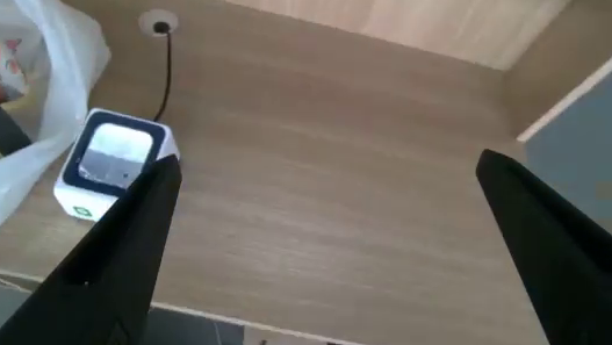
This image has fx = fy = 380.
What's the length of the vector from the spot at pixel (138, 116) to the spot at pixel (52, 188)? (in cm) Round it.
About 14 centimeters.
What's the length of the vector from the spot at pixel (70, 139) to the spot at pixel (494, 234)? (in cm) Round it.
About 57 centimeters.
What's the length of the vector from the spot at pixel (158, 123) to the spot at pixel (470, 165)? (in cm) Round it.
About 44 centimeters.
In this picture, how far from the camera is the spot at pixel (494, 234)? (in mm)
522 millimeters or so.
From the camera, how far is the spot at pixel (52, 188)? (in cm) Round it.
46 centimeters, roughly.
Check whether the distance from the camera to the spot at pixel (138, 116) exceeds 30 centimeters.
yes
